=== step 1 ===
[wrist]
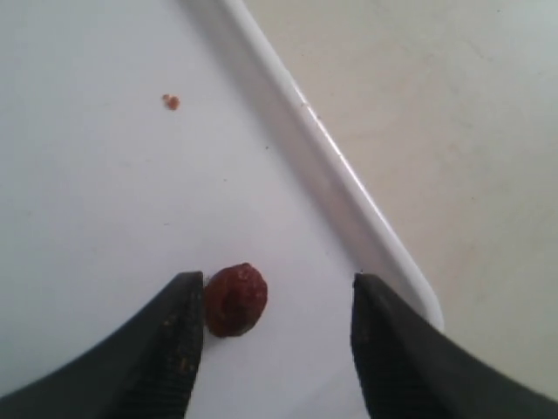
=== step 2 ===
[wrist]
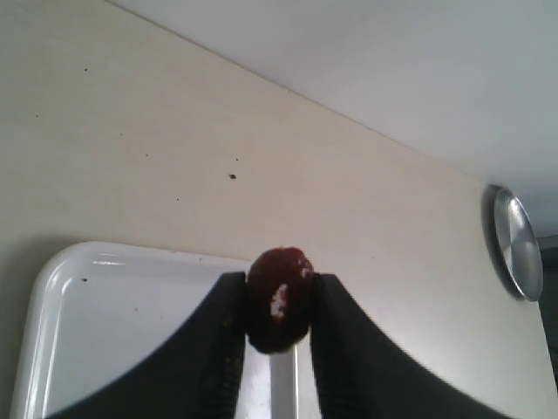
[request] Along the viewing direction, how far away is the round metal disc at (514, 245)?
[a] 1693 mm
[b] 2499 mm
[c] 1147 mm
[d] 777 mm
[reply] [d]
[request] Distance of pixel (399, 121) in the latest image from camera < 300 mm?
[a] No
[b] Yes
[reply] [a]
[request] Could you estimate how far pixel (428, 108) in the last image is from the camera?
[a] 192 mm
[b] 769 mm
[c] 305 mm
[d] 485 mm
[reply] [d]
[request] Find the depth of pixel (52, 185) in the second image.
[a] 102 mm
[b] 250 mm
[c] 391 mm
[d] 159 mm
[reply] [b]
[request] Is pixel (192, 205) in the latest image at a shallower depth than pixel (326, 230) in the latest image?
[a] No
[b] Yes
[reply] [b]
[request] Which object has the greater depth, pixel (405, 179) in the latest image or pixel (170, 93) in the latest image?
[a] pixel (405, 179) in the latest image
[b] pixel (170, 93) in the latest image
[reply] [a]
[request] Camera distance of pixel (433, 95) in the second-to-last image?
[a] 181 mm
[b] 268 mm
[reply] [a]
